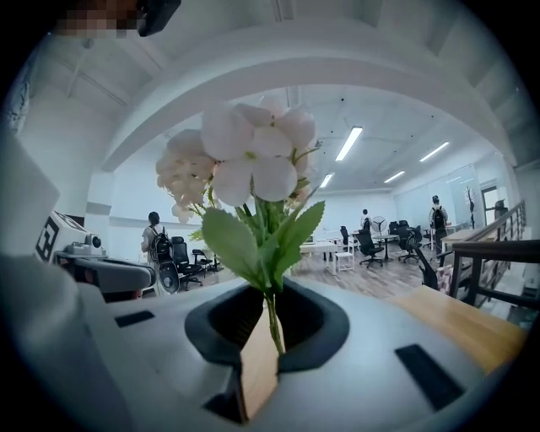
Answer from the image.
Order the spot at (174, 227) and the spot at (173, 278) by distance to the camera: which is closest? Answer in a sentence.

Of the two, the spot at (174, 227) and the spot at (173, 278), the one nearest the camera is the spot at (173, 278).

For this photo, is the spot at (335, 245) or the spot at (329, 264) closer to the camera? Answer in a sentence.

Between the spot at (335, 245) and the spot at (329, 264), the one that comes first in depth is the spot at (335, 245).

depth of the spot at (339, 259)
I need it in cm. Answer in a sentence.

From where the picture was taken, the spot at (339, 259) is about 287 cm away.

the camera and the spot at (362, 132) less than 620 cm apart?

Yes

Estimate how far the spot at (339, 259) lies from the spot at (345, 227) in the physical scene. I need it in cm. Answer in a sentence.

The distance separating the spot at (345, 227) and the spot at (339, 259) is roughly 300 cm.

